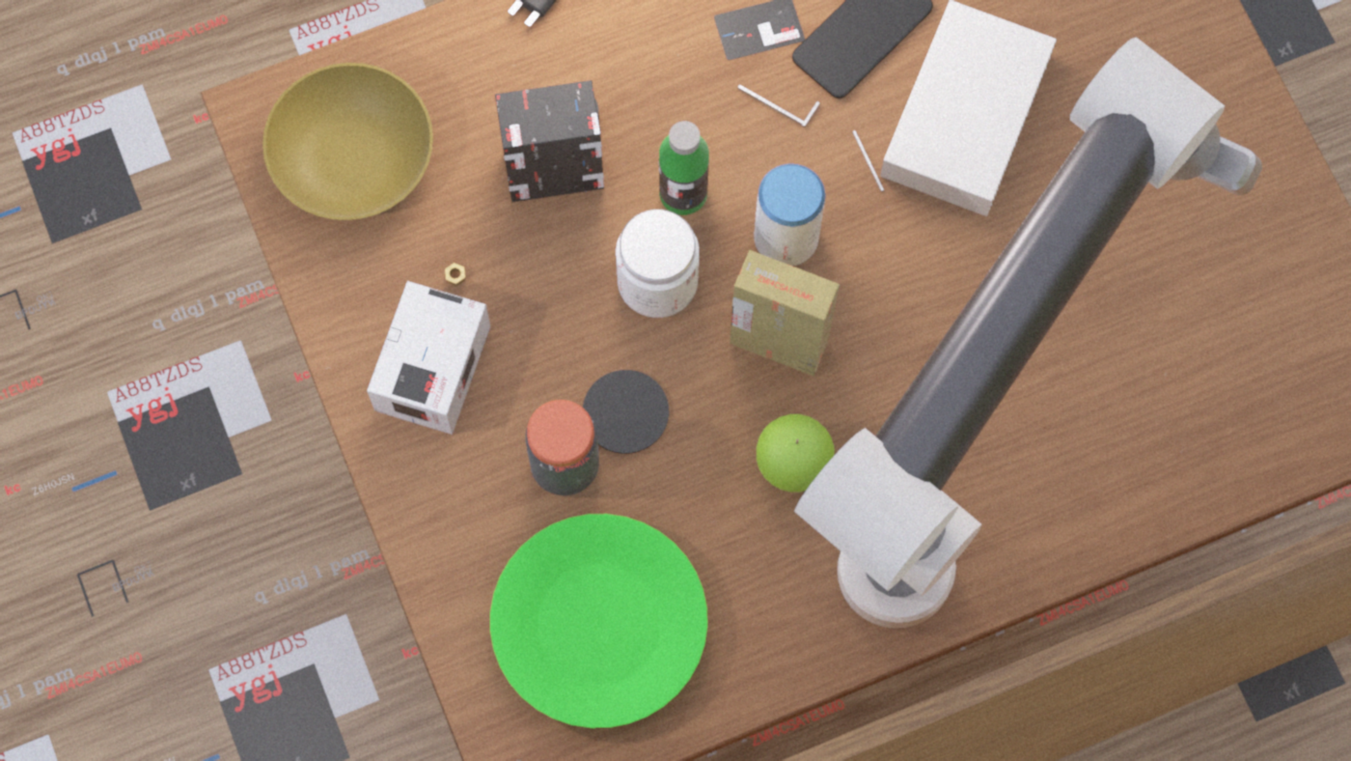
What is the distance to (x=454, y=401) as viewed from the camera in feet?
7.879

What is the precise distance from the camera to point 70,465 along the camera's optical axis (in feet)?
10.087

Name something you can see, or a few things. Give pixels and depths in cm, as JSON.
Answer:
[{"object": "hex key", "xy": [781, 110], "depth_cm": 255.0}, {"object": "box", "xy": [429, 357], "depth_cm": 240.0}]

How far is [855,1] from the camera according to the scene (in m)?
2.584

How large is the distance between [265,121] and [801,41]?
56.7 centimetres

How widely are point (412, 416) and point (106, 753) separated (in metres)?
0.802

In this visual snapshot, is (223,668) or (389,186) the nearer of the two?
(389,186)

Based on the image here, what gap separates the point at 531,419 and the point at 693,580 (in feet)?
0.741

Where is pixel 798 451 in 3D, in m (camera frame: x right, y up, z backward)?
(0.119, -0.069, -2.371)

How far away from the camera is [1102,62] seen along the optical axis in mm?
2573

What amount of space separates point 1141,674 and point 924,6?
73.0 cm

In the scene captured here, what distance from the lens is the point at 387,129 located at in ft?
8.338

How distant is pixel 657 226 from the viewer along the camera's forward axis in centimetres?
240.2

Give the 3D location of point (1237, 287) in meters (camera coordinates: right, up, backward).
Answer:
(0.574, 0.095, -2.498)

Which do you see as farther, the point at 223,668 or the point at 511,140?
the point at 223,668

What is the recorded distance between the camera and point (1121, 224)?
251.8 centimetres

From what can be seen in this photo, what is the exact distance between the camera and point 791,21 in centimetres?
258.5

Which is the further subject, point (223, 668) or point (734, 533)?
point (223, 668)
